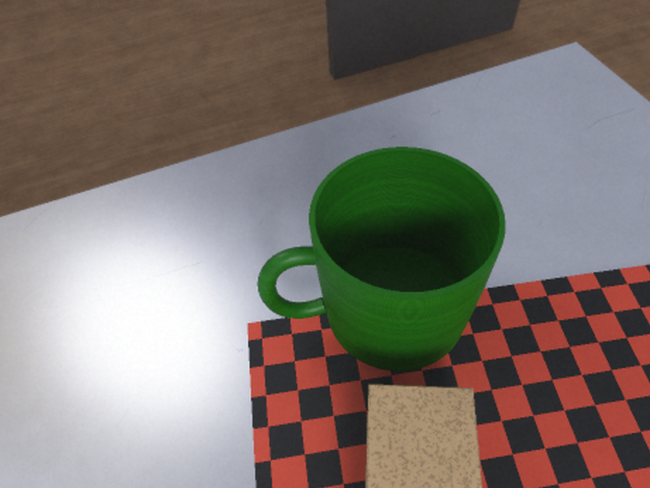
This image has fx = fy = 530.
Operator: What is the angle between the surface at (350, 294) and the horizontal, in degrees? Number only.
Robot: 89
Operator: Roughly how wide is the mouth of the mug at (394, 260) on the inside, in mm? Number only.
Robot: 93
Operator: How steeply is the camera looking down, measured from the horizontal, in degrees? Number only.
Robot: 53
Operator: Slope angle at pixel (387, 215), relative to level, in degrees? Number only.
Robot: 87
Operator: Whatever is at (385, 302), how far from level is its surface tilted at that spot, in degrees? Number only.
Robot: 90
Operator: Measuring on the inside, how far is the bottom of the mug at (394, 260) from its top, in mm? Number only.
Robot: 84
